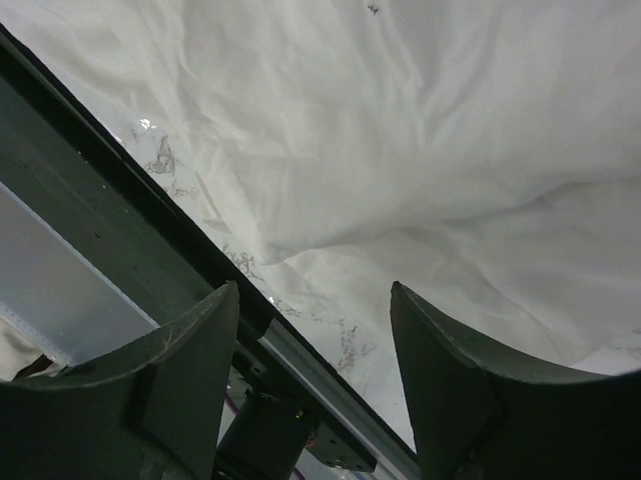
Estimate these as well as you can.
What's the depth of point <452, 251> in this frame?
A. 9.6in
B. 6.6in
B
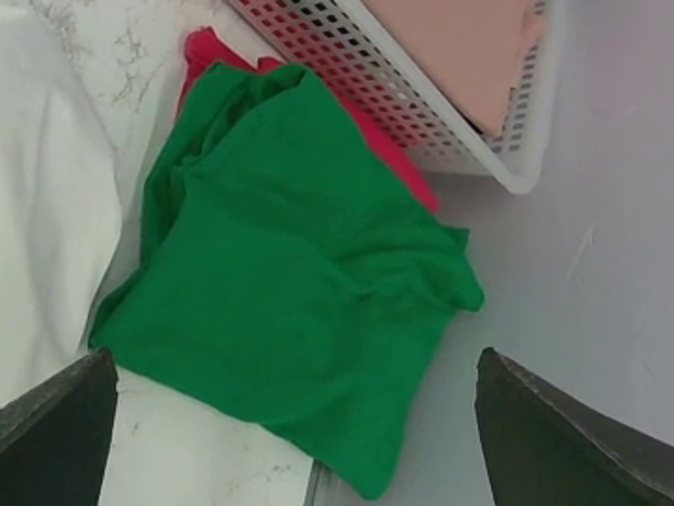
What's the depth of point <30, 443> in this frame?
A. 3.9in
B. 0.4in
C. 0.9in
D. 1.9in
A
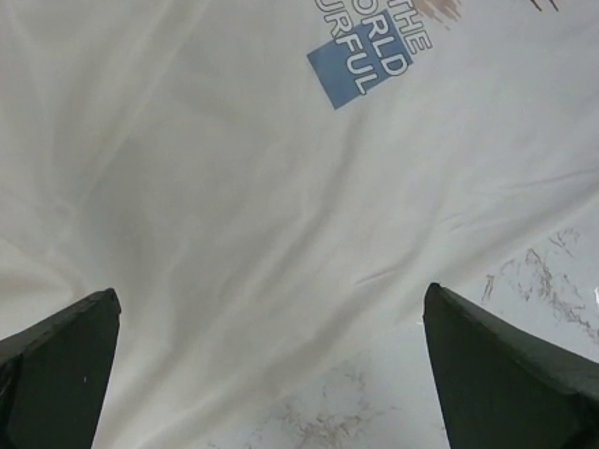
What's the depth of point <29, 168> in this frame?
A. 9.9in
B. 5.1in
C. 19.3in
A
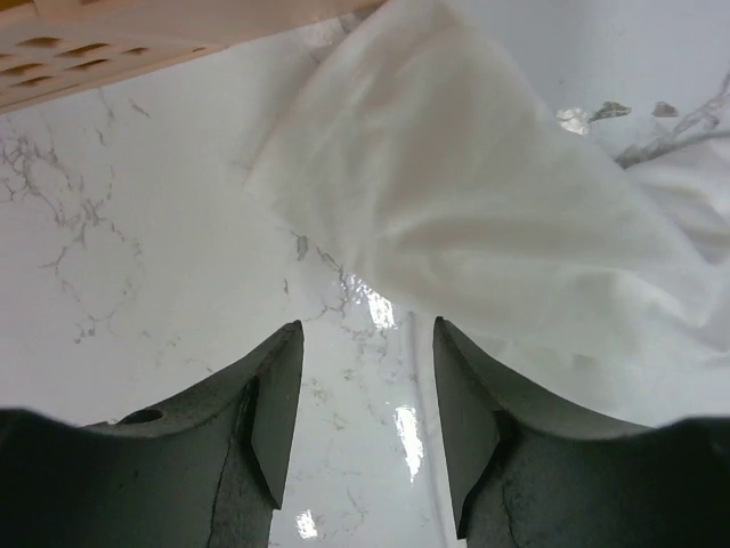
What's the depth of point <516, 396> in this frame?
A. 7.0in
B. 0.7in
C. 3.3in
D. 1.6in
C
